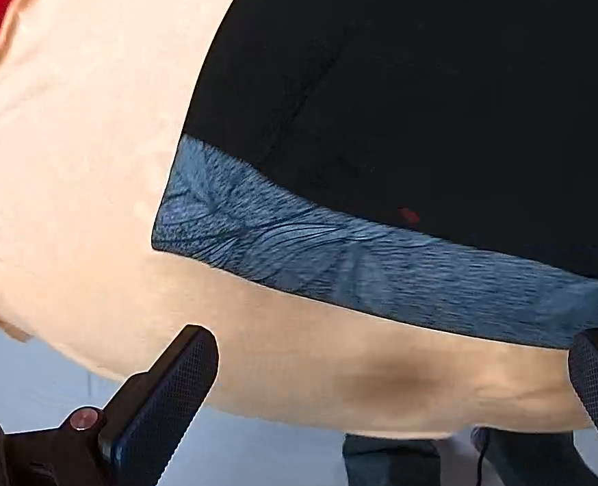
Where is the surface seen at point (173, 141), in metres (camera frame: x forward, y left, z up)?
(0.246, 0.078, 0.059)

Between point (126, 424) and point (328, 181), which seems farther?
point (328, 181)

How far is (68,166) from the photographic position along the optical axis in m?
0.26

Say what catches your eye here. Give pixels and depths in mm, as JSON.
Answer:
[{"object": "peach cloth", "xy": [72, 124], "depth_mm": 256}]

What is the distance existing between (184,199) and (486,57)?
19.1cm

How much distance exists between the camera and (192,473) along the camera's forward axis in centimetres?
78.3

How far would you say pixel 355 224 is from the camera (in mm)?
214

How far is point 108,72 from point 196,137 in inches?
3.94

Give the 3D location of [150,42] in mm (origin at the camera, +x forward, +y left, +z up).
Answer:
(251, 107, 130)

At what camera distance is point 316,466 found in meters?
0.75

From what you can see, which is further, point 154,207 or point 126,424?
point 154,207

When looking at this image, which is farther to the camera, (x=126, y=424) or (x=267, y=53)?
(x=267, y=53)

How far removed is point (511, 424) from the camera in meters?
0.26

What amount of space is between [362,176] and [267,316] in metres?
0.10

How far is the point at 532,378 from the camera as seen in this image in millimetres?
237

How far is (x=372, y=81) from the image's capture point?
0.22m

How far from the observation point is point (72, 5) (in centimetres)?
26.2

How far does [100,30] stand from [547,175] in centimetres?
31.4
